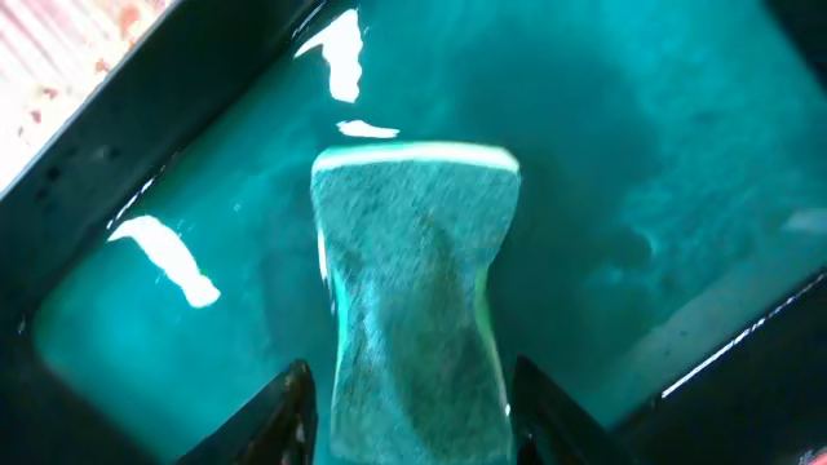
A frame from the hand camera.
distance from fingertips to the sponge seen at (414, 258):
3.3 centimetres.
